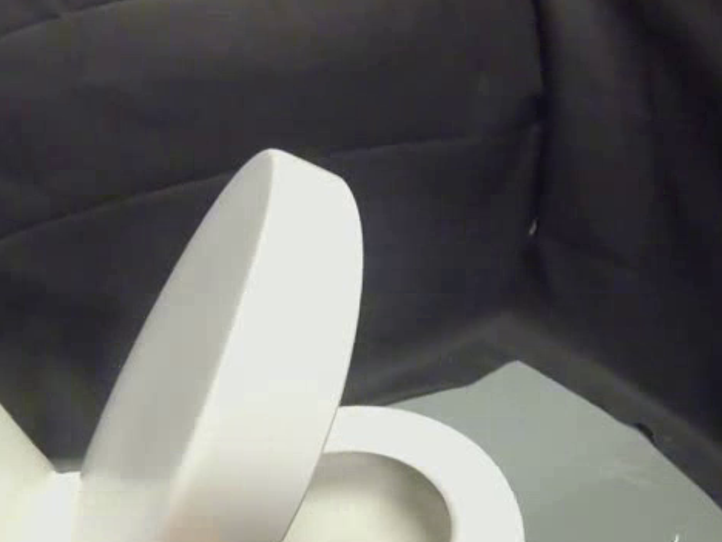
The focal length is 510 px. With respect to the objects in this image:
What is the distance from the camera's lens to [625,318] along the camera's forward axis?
2.858 feet

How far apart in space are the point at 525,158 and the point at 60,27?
2.666ft

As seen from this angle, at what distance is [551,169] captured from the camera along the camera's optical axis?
913mm

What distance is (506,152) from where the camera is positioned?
894mm

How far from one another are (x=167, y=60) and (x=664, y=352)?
981 millimetres

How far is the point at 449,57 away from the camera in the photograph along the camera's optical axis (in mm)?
785

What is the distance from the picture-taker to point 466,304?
1.016 metres

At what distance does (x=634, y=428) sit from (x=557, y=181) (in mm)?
524

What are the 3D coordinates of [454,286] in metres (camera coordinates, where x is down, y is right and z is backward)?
(0.029, 0.184, -0.985)

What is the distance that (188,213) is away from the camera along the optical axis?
0.753 metres

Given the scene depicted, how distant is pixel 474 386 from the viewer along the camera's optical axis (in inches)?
35.78

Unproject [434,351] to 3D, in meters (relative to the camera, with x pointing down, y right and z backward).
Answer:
(0.184, 0.155, -1.032)

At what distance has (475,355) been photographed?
106.1cm

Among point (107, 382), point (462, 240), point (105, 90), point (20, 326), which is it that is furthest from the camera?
point (462, 240)

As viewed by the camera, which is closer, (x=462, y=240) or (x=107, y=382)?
(x=107, y=382)

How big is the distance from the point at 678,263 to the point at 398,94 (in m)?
0.557

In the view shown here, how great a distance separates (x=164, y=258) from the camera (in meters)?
0.767

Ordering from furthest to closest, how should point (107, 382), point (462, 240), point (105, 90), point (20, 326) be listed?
point (462, 240)
point (107, 382)
point (20, 326)
point (105, 90)

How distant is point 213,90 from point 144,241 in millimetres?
292

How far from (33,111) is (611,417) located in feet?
3.569

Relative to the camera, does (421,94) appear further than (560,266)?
No

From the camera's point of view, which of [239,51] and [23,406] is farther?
[23,406]

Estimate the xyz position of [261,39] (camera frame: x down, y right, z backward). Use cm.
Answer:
(-40.8, -12.4, -68.1)
